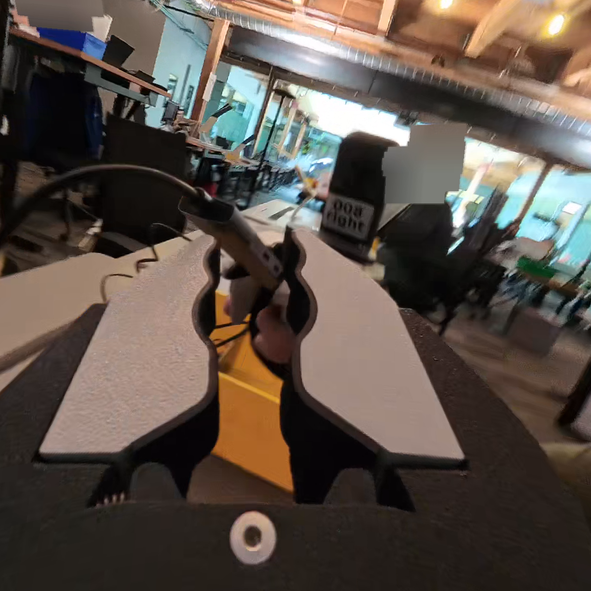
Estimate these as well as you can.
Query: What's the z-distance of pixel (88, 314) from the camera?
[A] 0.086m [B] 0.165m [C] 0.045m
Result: [A]
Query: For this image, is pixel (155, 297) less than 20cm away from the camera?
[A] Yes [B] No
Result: [A]
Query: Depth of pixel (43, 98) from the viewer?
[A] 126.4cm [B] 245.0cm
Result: [B]
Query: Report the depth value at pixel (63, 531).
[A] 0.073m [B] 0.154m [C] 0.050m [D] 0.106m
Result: [C]
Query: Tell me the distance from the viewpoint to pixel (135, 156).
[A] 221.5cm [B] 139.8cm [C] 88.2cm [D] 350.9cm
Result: [B]
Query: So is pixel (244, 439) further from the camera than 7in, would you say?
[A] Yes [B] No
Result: [A]
